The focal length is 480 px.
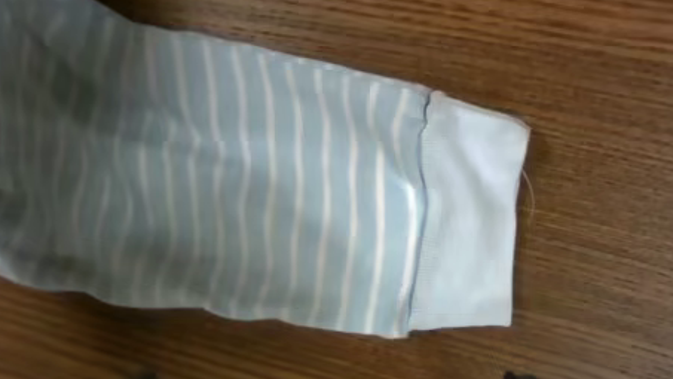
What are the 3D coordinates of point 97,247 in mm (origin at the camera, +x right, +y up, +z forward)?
(-95, -23, 191)

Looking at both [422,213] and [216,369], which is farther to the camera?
[216,369]

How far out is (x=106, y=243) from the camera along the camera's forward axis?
0.624 ft

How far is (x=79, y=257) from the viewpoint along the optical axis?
19.4cm

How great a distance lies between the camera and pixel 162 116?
0.178 m

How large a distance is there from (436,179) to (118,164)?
119mm

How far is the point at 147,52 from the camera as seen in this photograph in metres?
0.177

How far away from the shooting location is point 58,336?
20.1 cm

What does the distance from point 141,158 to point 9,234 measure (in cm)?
7.0

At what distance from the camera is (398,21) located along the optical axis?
0.156 meters

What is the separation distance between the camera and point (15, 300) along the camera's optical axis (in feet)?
0.669

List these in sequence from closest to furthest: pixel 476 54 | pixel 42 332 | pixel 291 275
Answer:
pixel 476 54 → pixel 291 275 → pixel 42 332

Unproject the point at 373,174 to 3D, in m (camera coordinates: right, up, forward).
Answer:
(0.013, 0.005, 0.163)

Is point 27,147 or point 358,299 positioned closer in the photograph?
point 358,299

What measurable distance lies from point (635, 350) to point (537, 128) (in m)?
0.078

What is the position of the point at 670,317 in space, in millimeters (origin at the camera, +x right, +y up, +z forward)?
(105, -40, 147)

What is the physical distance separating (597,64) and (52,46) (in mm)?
190

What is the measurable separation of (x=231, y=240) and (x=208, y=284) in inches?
0.80

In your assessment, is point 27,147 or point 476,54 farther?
point 27,147

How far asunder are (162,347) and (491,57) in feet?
0.531

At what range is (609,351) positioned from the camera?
0.152 metres

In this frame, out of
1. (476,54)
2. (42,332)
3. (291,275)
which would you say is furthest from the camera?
(42,332)

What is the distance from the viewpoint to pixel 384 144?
161 mm
